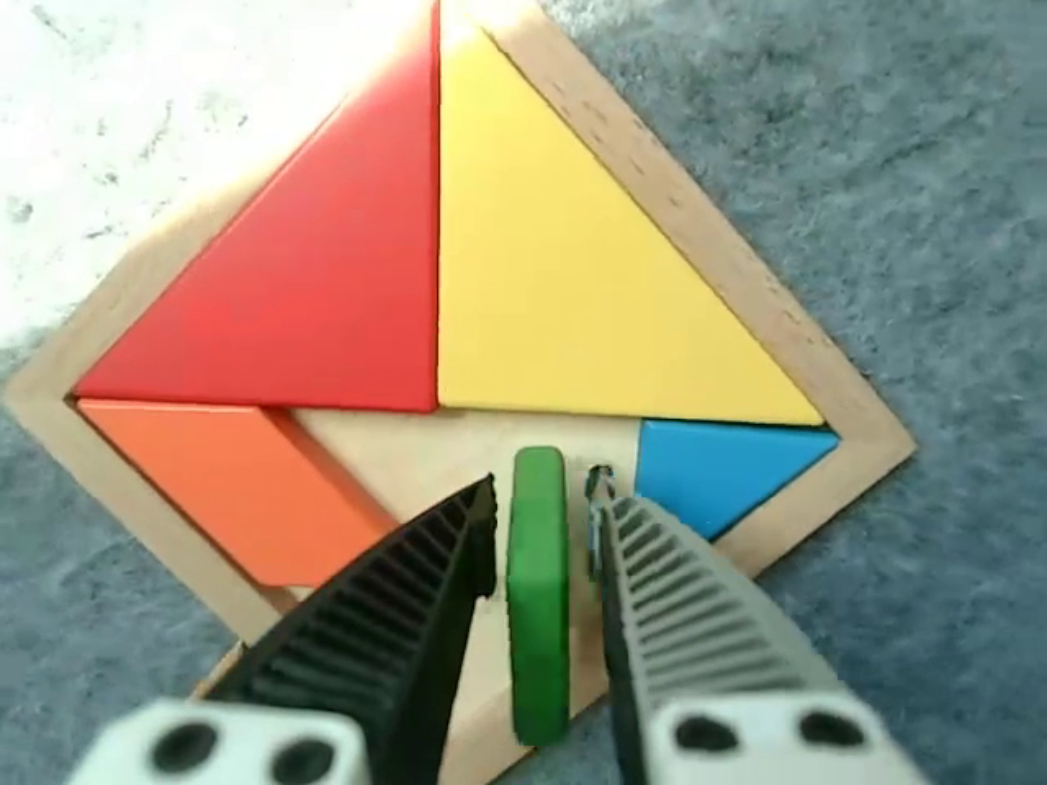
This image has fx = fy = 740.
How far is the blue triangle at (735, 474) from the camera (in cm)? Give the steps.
Physical span ≈ 1.8 cm
Edges: (733, 523), (738, 425)
Apparent span = sqrt((738 - 733)^2 + (523 - 425)^2) = 98 px
Depth = focal length * physical span / apparent span = 740 * 1.8 / 98 = 13.6 cm
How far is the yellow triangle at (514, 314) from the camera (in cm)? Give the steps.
Physical span ≈ 4.6 cm
Edges: (437, 382), (638, 207)
Apparent span = sqrt((638 - 437)^2 + (382 - 207)^2) = 267 px
Depth = focal length * physical span / apparent span = 740 * 4.6 / 267 = 12.7 cm
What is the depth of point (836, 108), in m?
0.128
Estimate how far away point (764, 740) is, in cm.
7.2
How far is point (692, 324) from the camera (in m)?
0.127
